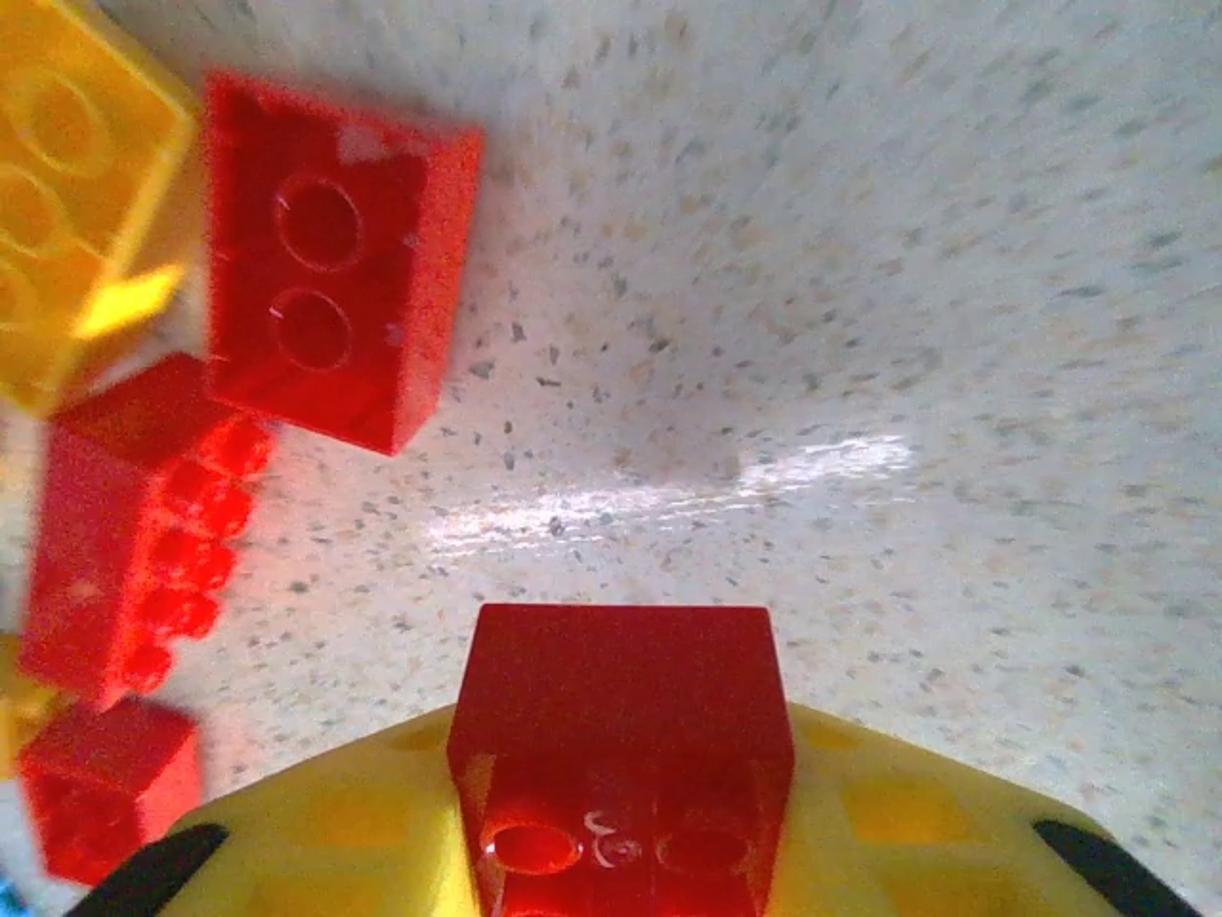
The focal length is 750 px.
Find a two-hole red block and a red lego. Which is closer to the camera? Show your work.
Two-hole red block: at (335, 258), depth ≈ 10.5 cm
Red lego: at (625, 747), depth ≈ 7.4 cm
Compare the depths: 7.4 < 10.5
Closer to the camera: red lego
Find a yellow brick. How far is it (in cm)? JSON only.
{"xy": [67, 191], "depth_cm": 10.6}
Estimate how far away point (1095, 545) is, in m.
0.132
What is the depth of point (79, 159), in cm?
10.3
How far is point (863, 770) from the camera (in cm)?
7.2
